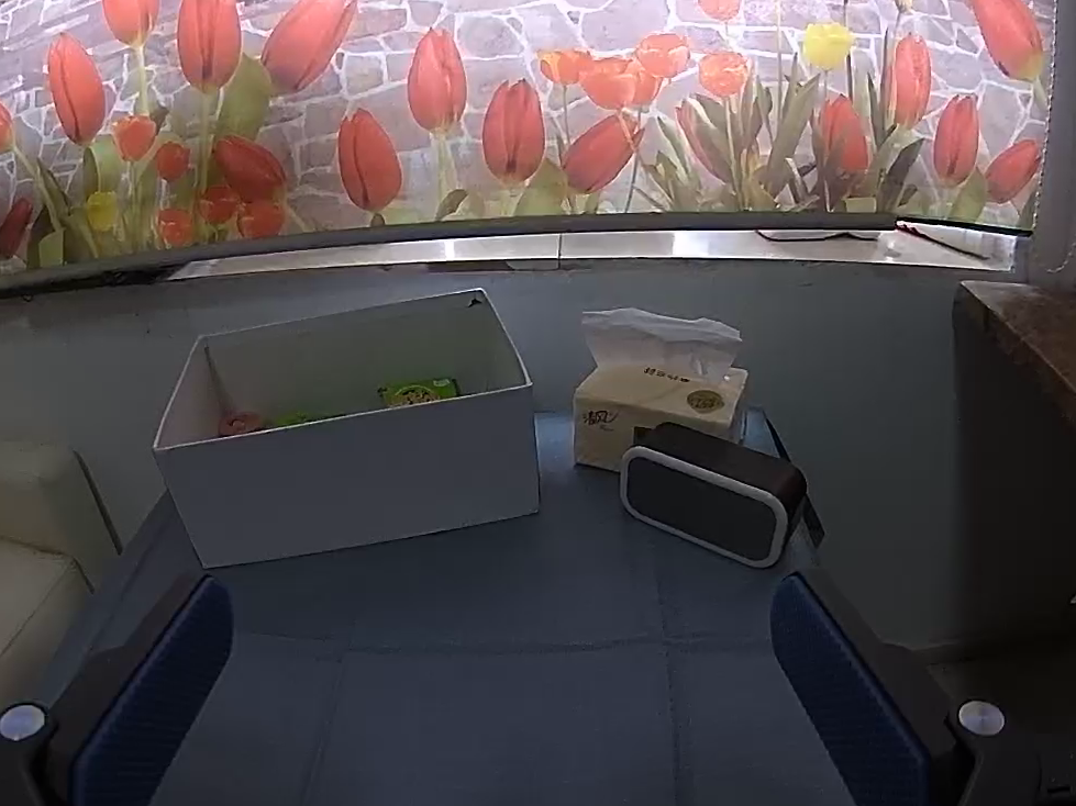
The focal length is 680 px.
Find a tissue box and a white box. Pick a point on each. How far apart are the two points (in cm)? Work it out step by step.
Tissue box: at (619, 402), depth ≈ 54.5 cm
White box: at (363, 477), depth ≈ 49.4 cm
Difference in the image plane ≈ 20.7 cm
Depth difference = 54.5 - 49.4 = 5.1 cm
Distance = sqrt(difference in the image plane^2 + depth difference^2) = sqrt(20.7^2 + 5.1^2) = 21.3 cm
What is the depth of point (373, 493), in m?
0.503
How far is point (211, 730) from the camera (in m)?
0.367
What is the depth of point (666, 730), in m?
0.355
